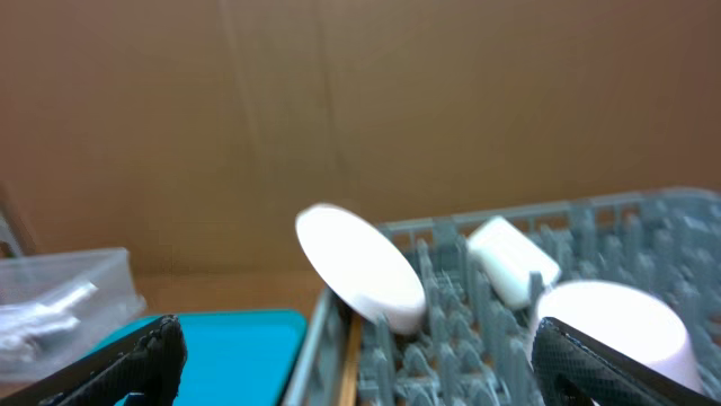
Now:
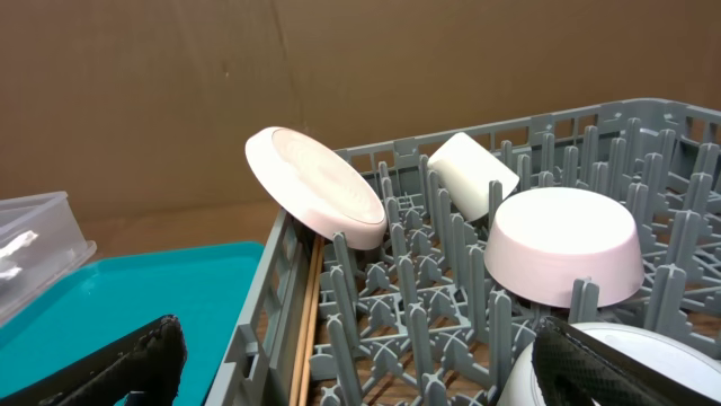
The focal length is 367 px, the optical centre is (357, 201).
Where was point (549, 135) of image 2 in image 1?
[589, 225]
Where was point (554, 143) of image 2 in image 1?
[596, 233]
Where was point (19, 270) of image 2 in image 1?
[77, 321]
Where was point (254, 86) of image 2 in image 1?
[304, 162]
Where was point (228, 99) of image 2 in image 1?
[279, 172]
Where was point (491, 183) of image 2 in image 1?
[531, 274]
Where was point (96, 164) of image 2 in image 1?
[153, 223]
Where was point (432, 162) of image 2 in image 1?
[470, 245]
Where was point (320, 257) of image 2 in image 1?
[358, 334]
